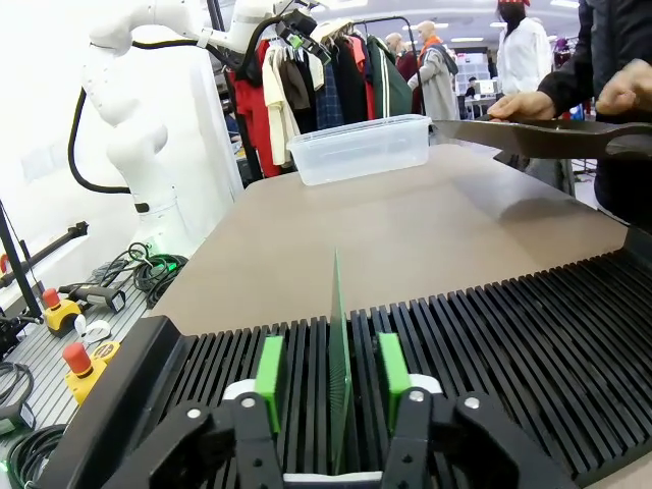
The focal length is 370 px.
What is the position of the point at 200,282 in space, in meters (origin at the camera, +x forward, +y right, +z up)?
(0.456, -0.164, -0.037)

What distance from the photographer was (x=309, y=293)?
371 millimetres

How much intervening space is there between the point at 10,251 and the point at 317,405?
2.306 feet

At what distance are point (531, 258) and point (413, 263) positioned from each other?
0.413 ft

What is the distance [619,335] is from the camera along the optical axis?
183 millimetres

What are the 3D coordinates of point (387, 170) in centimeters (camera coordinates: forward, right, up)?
(80.5, 13.5, 18.6)

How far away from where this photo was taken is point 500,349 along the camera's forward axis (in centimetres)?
21.3

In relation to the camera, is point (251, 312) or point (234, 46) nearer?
point (251, 312)

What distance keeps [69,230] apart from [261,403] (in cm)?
141.6

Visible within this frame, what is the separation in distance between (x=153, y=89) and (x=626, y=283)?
207.4 cm

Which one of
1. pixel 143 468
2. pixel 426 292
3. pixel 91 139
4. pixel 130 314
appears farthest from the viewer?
pixel 91 139

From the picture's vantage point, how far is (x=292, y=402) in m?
0.206

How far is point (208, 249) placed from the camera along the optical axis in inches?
22.90

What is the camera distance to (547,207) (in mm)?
447

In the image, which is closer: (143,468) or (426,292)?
(143,468)

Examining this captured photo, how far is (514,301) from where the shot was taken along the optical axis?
25.4 centimetres

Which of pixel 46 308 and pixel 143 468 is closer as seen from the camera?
pixel 143 468

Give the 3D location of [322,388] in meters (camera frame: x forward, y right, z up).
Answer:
(0.212, -0.003, -0.081)

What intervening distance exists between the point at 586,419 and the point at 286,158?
6.751 ft

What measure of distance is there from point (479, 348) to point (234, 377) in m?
0.162

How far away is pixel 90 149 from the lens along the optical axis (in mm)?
1717

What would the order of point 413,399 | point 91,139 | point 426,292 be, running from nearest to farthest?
point 413,399 → point 426,292 → point 91,139

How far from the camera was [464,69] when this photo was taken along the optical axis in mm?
6880
